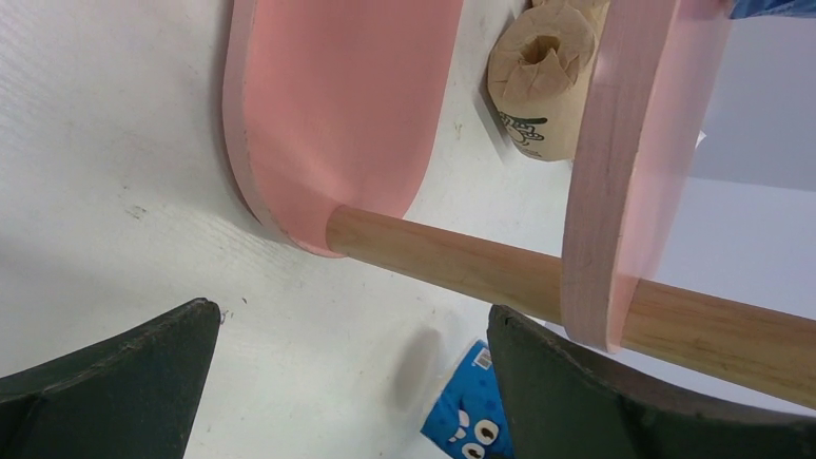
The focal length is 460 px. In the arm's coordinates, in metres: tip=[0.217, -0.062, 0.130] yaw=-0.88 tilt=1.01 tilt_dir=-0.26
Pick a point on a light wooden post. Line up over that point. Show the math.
Light wooden post: at (745, 343)
Spot straight below the gripper: (152, 235)
Error right in the picture ≈ 0.089 m
Error up in the picture ≈ -0.014 m
Picture right, in the arm's axes = (cos(yaw), sin(yaw)) = (cos(-0.88), sin(-0.88)) = (0.637, -0.771)
Picture up, in the arm's axes = (-sin(yaw), cos(yaw)) = (0.771, 0.637)
Move = error right × picture right + error up × picture up = 0.089 × (0.637, -0.771) + (-0.014) × (0.771, 0.637) = (0.046, -0.078) m
Goal = tip + move = (0.217, -0.062) + (0.046, -0.078) = (0.263, -0.140) m
Length of the move = √(0.046² + (-0.078)²) = 0.091 m
Lined up to begin with (within 0.02 m)? 0.091 ≥ 0.02, so no
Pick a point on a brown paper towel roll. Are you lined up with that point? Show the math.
Brown paper towel roll: at (544, 50)
Spot straight below the gripper: (152, 235)
Error right in the picture ≈ 0.373 m
Error up in the picture ≈ 0.100 m
Picture right, in the arm's axes = (cos(yaw), sin(yaw)) = (cos(-0.88), sin(-0.88)) = (0.637, -0.771)
Picture up, in the arm's axes = (-sin(yaw), cos(yaw)) = (0.771, 0.637)
Move = error right × picture right + error up × picture up = 0.373 × (0.637, -0.771) + 0.100 × (0.771, 0.637) = (0.315, -0.224) m
Goal = tip + move = (0.217, -0.062) + (0.315, -0.224) = (0.532, -0.286) m
Length of the move = √(0.315² + (-0.224)²) = 0.387 m
Lined up (within 0.02 m)? 0.387 ≥ 0.02, so no
